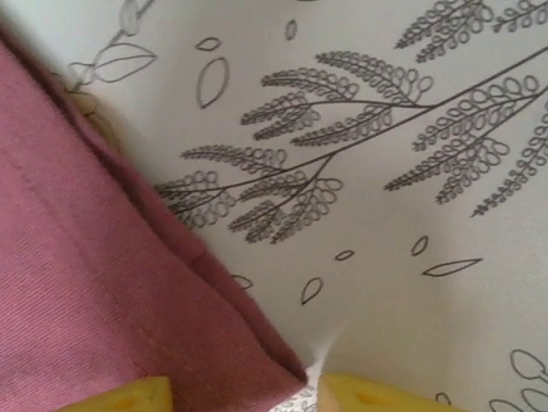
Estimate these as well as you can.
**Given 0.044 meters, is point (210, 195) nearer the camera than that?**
no

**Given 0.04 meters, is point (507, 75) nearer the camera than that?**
no

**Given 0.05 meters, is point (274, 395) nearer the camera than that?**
no

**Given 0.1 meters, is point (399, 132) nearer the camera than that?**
yes

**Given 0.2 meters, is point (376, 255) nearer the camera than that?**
yes

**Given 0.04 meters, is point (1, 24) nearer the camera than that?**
no

